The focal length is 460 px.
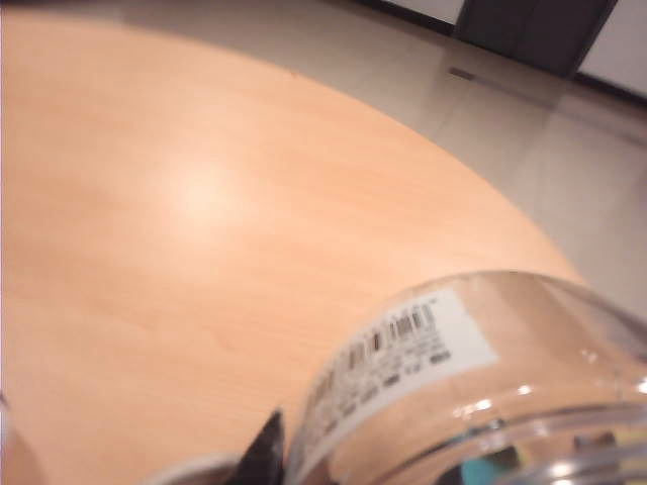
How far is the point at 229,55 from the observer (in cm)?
56.7

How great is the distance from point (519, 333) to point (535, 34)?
4.274 metres

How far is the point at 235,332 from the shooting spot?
24.5 cm

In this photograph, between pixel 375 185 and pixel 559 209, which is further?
pixel 559 209

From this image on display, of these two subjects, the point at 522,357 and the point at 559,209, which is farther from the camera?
the point at 559,209

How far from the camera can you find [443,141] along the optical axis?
7.823 ft

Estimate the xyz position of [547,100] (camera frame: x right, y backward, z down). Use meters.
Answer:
(1.616, -3.464, -1.077)

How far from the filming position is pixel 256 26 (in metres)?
3.164

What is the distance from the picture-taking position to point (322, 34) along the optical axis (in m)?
3.390

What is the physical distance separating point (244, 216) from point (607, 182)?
8.893ft

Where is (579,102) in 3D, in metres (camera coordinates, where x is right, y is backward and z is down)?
(1.976, -3.682, -1.128)

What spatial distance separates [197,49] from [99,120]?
22.7 centimetres

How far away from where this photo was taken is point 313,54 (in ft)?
9.864

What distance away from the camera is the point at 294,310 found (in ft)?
0.883

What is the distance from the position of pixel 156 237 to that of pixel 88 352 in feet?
0.293

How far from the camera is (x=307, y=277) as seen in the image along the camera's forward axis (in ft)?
0.965

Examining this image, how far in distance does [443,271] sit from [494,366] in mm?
274

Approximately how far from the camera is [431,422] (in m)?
0.066

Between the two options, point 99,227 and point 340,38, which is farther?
point 340,38

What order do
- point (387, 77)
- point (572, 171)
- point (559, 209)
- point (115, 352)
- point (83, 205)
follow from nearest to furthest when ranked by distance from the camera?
point (115, 352) < point (83, 205) < point (559, 209) < point (572, 171) < point (387, 77)

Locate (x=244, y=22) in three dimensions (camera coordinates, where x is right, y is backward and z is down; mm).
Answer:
(-601, -3156, -1514)

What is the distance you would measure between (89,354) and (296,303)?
0.110 metres

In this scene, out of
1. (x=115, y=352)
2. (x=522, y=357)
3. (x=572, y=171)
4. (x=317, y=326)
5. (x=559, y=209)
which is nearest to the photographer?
(x=522, y=357)
